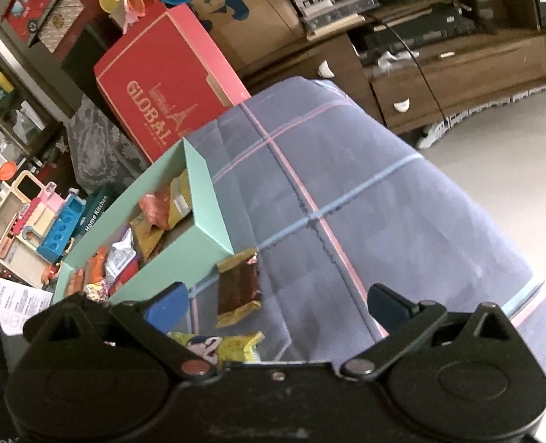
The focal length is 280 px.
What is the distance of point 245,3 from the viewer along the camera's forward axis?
531 millimetres

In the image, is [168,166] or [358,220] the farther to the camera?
[168,166]

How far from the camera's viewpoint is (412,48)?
63.4cm

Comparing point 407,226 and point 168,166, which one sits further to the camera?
point 168,166

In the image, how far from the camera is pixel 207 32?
583 millimetres

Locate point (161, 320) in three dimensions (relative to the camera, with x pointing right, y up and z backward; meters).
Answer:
(-0.042, -0.037, -0.095)

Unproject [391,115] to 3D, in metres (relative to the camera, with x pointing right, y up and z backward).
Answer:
(0.347, 0.311, -0.726)

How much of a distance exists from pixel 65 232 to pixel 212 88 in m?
0.830

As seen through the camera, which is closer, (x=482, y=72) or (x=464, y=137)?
(x=482, y=72)

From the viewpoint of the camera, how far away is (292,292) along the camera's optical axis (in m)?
0.219

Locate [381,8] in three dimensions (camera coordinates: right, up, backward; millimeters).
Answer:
(262, 521, -496)

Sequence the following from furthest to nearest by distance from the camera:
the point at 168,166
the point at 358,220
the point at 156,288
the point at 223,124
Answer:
the point at 223,124
the point at 168,166
the point at 156,288
the point at 358,220

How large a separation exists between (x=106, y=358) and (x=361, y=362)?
60mm

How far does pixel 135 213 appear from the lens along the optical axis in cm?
46.5

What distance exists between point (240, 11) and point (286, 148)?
1.583ft

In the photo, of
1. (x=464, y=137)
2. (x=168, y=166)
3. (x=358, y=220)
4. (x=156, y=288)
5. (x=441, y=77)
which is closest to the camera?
(x=358, y=220)

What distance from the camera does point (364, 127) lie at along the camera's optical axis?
30.7 centimetres

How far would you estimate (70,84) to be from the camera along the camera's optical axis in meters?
1.070

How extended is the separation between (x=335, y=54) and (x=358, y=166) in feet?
1.639

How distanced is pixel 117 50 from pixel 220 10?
29.0 cm

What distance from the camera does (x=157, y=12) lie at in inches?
19.70

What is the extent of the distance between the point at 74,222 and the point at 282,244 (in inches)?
42.67

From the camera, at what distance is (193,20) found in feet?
1.725
